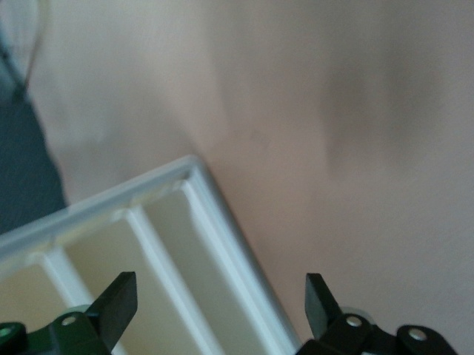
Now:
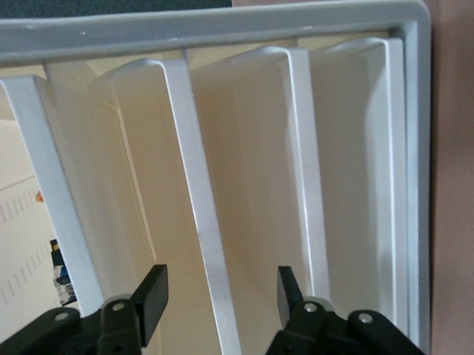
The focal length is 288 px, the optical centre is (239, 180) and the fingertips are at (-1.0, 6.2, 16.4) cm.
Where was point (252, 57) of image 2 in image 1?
[104, 221]
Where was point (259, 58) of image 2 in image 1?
[110, 219]
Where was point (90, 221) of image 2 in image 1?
out of view
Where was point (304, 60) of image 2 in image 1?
[140, 210]
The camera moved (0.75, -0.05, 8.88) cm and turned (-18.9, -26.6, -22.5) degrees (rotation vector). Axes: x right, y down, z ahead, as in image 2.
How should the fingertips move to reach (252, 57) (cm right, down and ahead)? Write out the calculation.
Same point in image 1: (104, 221)
Lens distortion: small
Corrected for the turn = (104, 221) rotated by (18.9, 26.6, 22.5) degrees = (256, 100)
Disparity in y = 100 - 57 = 43 px
Pixels from centre = 100 - 180 = -80 px
Depth = (focal length * move down - pixels from centre * move ahead) / disparity = (288 * (-0.05) - (-80) * 8.88) / 43 = (-14.4 - (-710.4)) / 43 = 696 / 43 = 16.2 cm
Right of the camera = (x - centre x) * depth / focal length = (252 - 239) * 16.2 / 288 = 0.7 cm
Down from the camera = (y - centre y) * depth / focal length = (57 - 180) * 16.2 / 288 = -6.9 cm
From the fingertips = (right, down, depth) - fingertips = (0.7, -6.9, 16.2) - (-1.0, 6.2, 16.4) = (1.7, -13.1, -0.2) cm
Would closing now pinch that exact spot? no
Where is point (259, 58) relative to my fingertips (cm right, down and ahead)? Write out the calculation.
Same point in image 1: (110, 219)
Lens distortion: small
Corrected for the turn = (110, 219) rotated by (18.9, 26.6, 22.5) degrees = (261, 100)
Disparity in y = 100 - 58 = 42 px
Pixels from centre = 100 - 180 = -80 px
Depth = (focal length * move down - pixels from centre * move ahead) / disparity = (288 * (-0.05) - (-80) * 8.88) / 42 = (-14.4 - (-710.4)) / 42 = 696 / 42 = 16.6 cm
Right of the camera = (x - centre x) * depth / focal length = (259 - 239) * 16.6 / 288 = 1.2 cm
Down from the camera = (y - centre y) * depth / focal length = (58 - 180) * 16.6 / 288 = -7.0 cm
From the fingertips = (right, down, depth) - fingertips = (1.2, -7.0, 16.6) - (-1.0, 6.2, 16.4) = (2.2, -13.2, 0.2) cm
Would closing now pinch that exact spot? no
